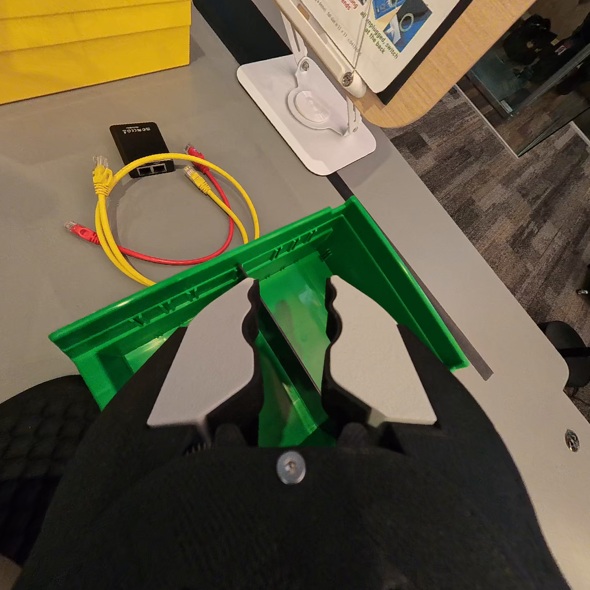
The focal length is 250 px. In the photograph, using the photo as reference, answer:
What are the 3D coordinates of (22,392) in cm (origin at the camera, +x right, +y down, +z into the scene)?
(-22.9, 8.3, 20.9)

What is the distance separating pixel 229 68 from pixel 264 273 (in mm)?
354

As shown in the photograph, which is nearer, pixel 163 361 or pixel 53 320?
pixel 163 361

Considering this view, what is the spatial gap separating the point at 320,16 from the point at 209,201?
22.4cm

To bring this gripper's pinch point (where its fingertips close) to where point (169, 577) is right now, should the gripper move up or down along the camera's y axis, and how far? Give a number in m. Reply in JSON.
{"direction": "down", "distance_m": 0.050}

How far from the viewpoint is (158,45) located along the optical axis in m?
0.326

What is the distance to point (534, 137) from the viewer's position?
7.213 ft

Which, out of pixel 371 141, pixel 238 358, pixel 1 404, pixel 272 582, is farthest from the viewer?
pixel 371 141

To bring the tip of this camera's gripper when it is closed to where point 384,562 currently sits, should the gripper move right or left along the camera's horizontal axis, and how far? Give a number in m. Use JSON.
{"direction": "right", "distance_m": 0.016}

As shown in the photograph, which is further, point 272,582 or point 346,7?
point 346,7

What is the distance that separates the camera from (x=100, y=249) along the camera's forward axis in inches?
10.66

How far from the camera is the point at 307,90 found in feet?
1.363

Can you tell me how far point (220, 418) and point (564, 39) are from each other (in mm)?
4069

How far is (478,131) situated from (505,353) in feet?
7.655

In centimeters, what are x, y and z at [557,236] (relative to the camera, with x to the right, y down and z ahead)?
(197.3, -43.7, 185.8)

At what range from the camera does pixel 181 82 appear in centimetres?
36.1

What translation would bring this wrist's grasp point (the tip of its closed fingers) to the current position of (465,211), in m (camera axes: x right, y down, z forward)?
(1.116, -0.540, 1.471)

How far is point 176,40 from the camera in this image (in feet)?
1.095

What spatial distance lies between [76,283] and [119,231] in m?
0.071

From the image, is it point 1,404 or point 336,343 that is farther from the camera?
point 1,404

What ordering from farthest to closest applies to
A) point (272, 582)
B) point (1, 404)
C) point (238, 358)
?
point (1, 404)
point (238, 358)
point (272, 582)

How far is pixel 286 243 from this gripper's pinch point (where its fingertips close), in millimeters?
116

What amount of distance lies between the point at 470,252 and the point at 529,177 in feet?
7.705

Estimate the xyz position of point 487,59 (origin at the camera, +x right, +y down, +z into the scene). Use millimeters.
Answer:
(1763, -2164, 2271)

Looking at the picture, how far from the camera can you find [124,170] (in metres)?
0.278

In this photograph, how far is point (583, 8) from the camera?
2232mm

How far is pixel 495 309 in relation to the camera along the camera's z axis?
429 mm
